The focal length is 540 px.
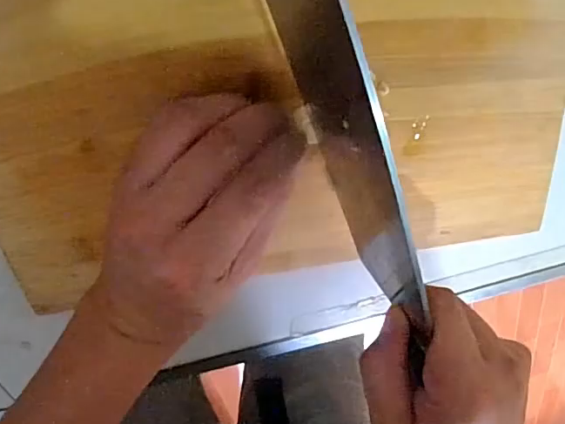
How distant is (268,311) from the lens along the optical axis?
375mm

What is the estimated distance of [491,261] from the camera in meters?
0.365

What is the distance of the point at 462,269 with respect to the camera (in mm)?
363

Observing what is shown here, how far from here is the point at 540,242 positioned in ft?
1.200

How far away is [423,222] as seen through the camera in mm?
321

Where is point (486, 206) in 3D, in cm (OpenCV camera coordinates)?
(12.7, -0.7, 32.2)

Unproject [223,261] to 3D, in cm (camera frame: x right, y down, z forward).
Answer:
(-2.4, 2.0, 22.2)

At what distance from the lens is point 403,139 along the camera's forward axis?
288 mm

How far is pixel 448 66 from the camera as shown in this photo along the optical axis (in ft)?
0.864

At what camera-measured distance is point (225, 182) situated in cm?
22.4

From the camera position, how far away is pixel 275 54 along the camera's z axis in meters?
0.237

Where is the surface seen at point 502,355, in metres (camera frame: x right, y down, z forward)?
(0.100, 0.062, 0.221)
